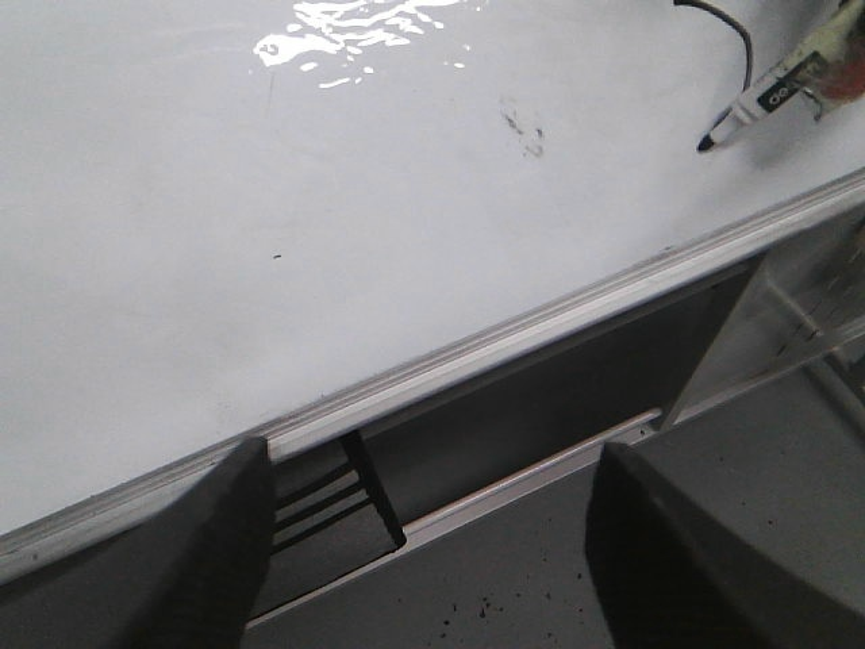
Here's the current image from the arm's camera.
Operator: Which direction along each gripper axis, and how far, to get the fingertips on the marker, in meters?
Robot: 0.164 m to the right / 0.066 m up / 0.191 m forward.
